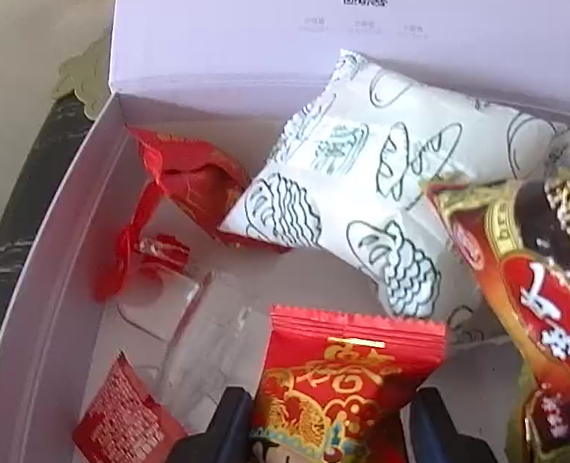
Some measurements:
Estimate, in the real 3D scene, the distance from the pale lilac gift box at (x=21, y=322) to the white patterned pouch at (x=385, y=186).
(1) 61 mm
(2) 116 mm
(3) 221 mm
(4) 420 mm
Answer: (2) 116 mm
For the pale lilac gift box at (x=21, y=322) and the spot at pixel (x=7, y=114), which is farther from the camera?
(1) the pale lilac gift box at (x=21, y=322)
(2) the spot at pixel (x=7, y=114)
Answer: (2) the spot at pixel (x=7, y=114)
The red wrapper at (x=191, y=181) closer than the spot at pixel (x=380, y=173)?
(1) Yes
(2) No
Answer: (2) No
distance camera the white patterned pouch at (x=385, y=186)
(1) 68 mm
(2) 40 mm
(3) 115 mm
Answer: (3) 115 mm
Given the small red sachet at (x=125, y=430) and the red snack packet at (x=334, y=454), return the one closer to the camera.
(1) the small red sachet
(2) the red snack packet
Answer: (2) the red snack packet
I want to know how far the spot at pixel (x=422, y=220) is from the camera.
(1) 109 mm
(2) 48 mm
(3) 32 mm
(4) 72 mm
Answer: (1) 109 mm
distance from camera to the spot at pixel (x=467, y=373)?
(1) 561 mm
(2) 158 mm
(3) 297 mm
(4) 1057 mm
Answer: (2) 158 mm
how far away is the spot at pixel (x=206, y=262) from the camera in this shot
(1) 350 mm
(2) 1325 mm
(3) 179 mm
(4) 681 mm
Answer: (3) 179 mm
